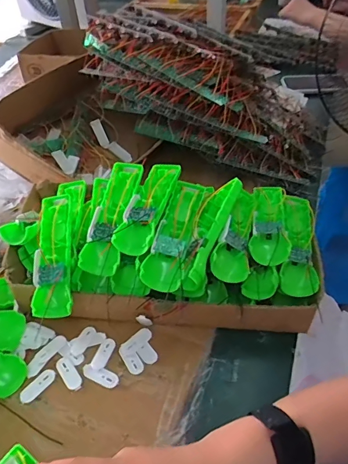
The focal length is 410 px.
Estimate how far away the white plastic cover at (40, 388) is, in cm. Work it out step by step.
Edge pixels: (20, 401), (54, 371)
Physical size ≈ 5.8 cm
Size in the image = √((54 - 20)² + (401 - 371)²) = 45 px
Depth = focal length × physical size / size in the image = 410 × 5.8 / 45 = 52.8 cm
